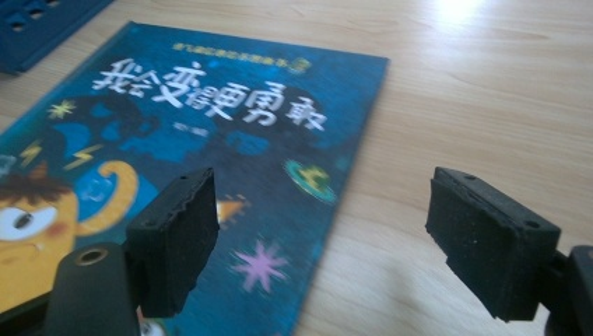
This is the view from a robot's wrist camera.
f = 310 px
Operator: Could you estimate how far the spot at (193, 112) is from the camera? Answer in mm.
Robot: 187 mm.
Operator: What's the z-distance of the spot at (533, 97) from the camera? Answer in mm.
Robot: 177 mm.
Operator: how far between the spot at (158, 93) and the spot at (557, 168)
Answer in mm.
Robot: 232 mm.
Operator: Tell me the distance from the viewpoint to the spot at (557, 168). Answer in mm.
Robot: 150 mm.
